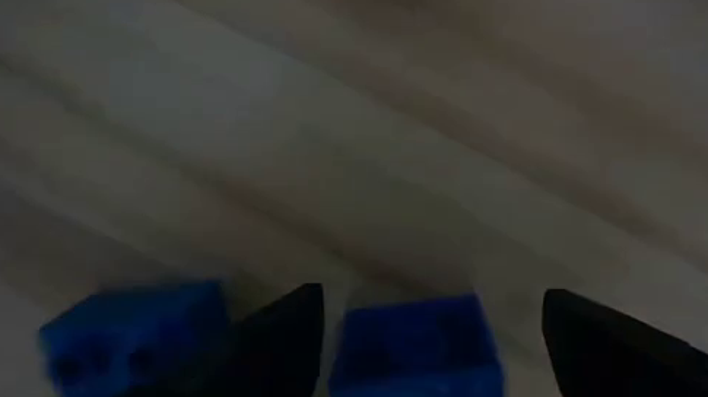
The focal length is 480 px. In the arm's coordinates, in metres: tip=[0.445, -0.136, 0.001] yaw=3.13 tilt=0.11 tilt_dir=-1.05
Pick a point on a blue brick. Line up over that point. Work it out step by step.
Blue brick: pixel (419, 372)
Where the gripper would land: (440, 301)
Gap right in the picture ~ -0.004 m
Gap up in the picture ~ -0.003 m
Picture right, in the arm's axes = (cos(yaw), sin(yaw)) = (cos(3.13), sin(3.13)) = (-1.000, 0.012)
Picture up, in the arm's axes = (-sin(yaw), cos(yaw)) = (-0.012, -1.000)
Move = gap right * picture right + gap up * picture up = -0.004 * (-1.000, 0.012) + (-0.003) * (-0.012, -1.000) = (0.004, 0.003) m
Goal = tip + move = (0.445, -0.136) + (0.004, 0.003) = (0.449, -0.133) m
Distance to move = sqrt(0.004**2 + 0.003**2) = 0.005 m
Already lined up (within 0.02 m)? 0.005 < 0.02, so yes
